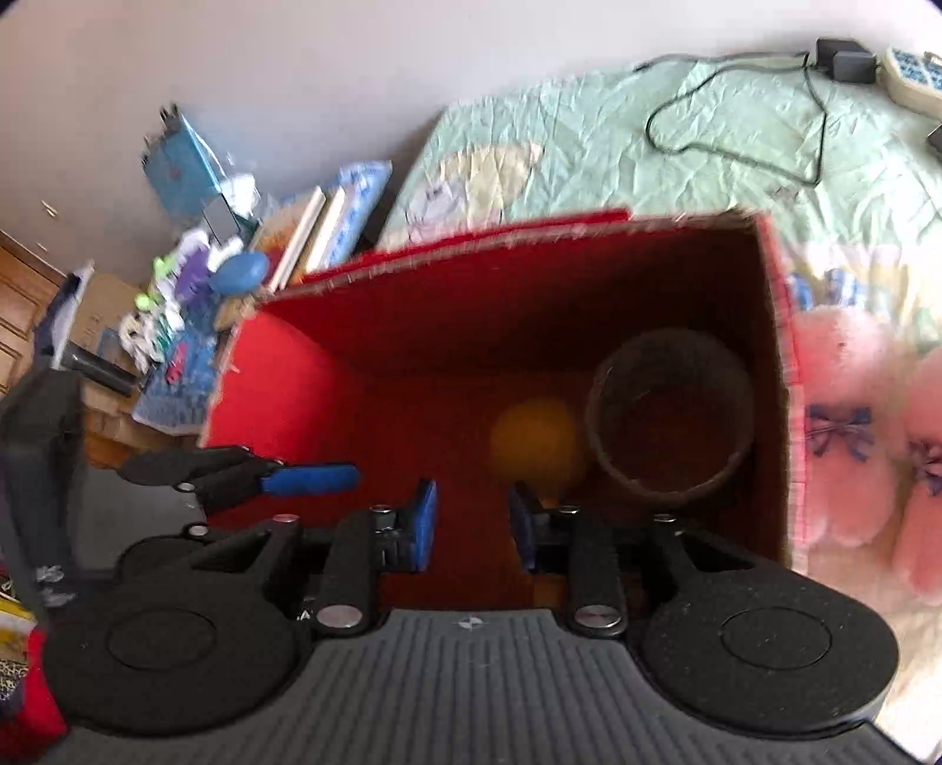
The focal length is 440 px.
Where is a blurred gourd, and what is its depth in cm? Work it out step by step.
Location: (536, 442)
Opposite edges: (530, 399), (543, 497)
Size in pixels = √((543 - 530)² + (497 - 399)²) = 99 px
Actual size ≈ 5.2 cm
Distance from the camera = focal length × actual size / size in pixels = 440 × 5.2 / 99 = 23.1 cm
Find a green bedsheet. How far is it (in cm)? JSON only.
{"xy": [677, 177], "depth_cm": 30.6}
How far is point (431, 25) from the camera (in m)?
0.408
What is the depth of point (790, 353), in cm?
10.5
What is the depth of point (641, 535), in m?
0.088
